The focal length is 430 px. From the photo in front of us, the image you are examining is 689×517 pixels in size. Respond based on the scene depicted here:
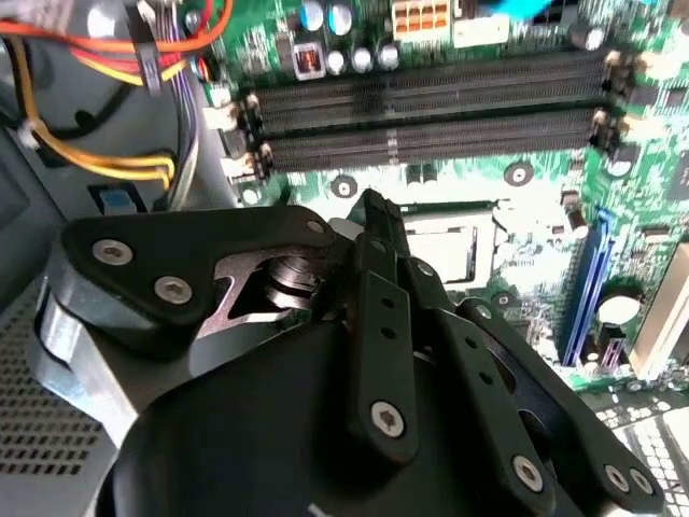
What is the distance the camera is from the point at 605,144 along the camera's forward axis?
0.153m

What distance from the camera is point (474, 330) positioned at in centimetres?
10.3

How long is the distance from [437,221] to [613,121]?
7.6cm

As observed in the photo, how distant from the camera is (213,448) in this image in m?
0.057

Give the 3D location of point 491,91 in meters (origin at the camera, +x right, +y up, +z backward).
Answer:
(0.054, 0.060, -0.154)

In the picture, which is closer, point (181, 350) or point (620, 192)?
point (181, 350)

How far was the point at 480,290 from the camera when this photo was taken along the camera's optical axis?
0.223m

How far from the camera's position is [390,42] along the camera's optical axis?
14.5 cm

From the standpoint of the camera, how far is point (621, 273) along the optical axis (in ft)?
0.680

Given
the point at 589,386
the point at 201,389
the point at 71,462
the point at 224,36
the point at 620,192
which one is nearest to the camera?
the point at 201,389

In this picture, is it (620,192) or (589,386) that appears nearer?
(620,192)

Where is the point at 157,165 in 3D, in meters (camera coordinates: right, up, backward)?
(-0.068, 0.034, -0.156)

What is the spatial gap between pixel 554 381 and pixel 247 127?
131 mm

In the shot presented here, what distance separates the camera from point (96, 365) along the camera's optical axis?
0.071 meters

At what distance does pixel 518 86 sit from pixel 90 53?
0.459 feet

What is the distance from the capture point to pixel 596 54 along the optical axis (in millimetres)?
143

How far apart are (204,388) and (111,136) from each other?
0.576 ft

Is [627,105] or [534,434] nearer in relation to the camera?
[534,434]

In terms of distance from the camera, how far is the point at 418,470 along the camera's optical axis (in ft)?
0.225

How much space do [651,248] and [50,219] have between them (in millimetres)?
300

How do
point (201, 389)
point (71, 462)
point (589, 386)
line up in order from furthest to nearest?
1. point (589, 386)
2. point (71, 462)
3. point (201, 389)

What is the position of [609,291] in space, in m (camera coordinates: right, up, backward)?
(0.135, -0.018, -0.213)

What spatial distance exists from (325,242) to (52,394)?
0.355 feet
